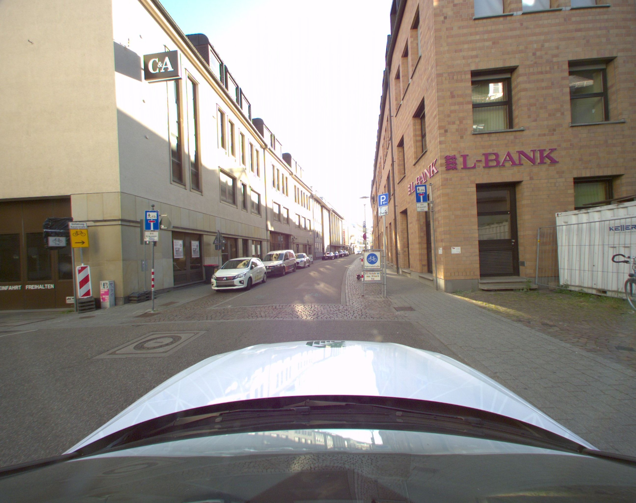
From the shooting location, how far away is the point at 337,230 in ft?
231

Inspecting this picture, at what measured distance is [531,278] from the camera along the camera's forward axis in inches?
307

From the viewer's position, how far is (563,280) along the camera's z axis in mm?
7116

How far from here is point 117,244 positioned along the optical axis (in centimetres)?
849

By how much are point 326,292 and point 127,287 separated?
725 centimetres

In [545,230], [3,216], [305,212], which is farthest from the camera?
[305,212]

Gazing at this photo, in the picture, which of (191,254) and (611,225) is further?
(191,254)

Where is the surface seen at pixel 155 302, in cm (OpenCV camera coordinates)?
(-614, 190, 876)

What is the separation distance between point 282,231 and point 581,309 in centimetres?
2494

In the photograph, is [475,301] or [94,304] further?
[94,304]

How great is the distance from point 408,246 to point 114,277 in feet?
43.7

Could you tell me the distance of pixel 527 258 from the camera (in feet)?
25.7

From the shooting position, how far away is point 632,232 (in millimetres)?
5503

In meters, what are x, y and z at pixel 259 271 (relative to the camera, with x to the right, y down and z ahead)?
(-3.27, 1.10, 12.33)

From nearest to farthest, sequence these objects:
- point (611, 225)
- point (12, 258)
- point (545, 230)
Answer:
point (611, 225)
point (545, 230)
point (12, 258)

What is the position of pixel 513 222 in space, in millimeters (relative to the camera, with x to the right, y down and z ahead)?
(6567, -926, 8190)

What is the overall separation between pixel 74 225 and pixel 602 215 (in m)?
15.7

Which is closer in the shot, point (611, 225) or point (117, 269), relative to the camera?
point (611, 225)

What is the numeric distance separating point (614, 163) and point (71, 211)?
18.6 metres

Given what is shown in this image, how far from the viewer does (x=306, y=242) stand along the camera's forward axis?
38.4m

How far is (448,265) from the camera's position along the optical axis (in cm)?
801

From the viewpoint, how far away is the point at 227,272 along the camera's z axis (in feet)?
34.5

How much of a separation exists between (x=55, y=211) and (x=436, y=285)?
574 inches
